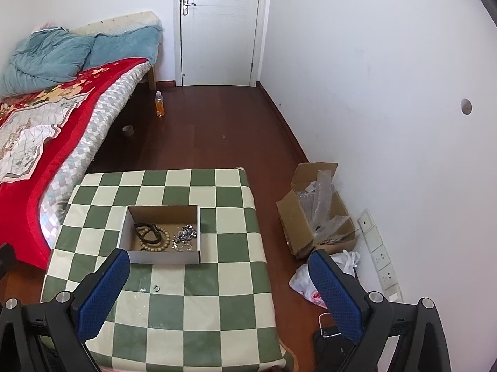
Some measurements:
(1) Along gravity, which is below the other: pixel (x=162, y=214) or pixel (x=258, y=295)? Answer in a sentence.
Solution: Of pixel (x=162, y=214) and pixel (x=258, y=295), pixel (x=258, y=295) is lower.
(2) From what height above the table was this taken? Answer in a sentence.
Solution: The camera is 47.7 centimeters above the table.
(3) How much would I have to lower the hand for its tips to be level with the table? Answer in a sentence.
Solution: The tool tip's height over the table is 35.7 centimeters.
